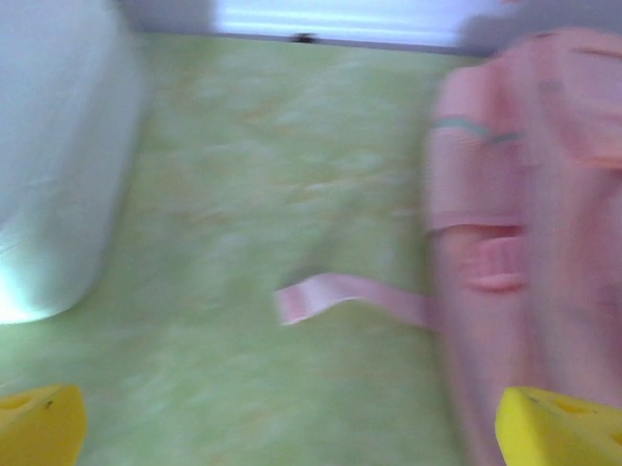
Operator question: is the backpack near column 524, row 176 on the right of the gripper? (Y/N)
Y
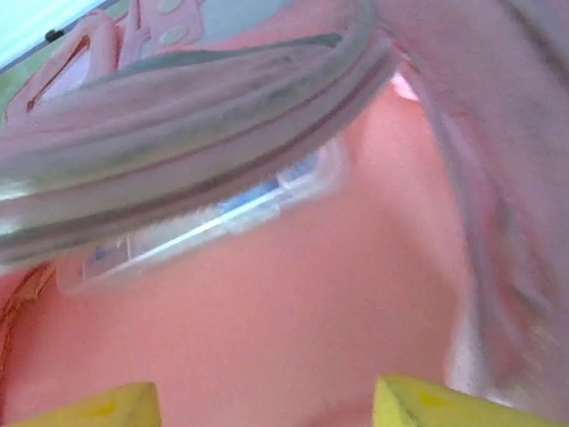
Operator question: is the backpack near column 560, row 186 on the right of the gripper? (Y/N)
Y
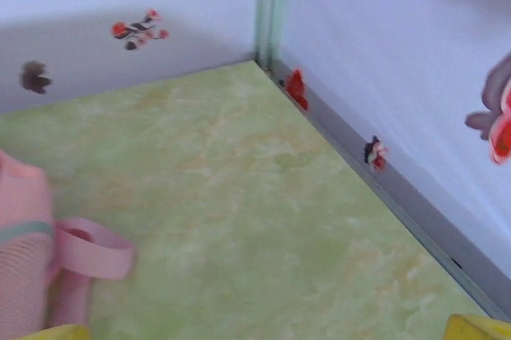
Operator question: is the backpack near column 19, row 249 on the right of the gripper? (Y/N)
N
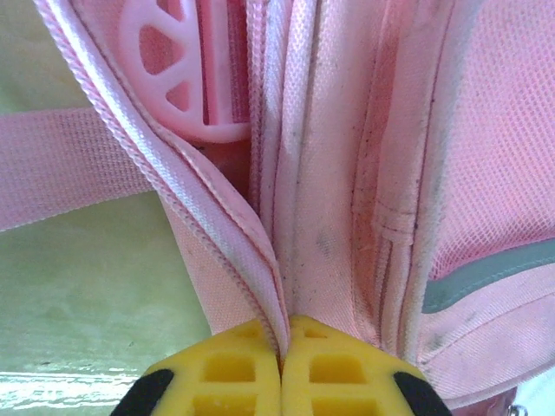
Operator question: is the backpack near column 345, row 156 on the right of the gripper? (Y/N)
Y
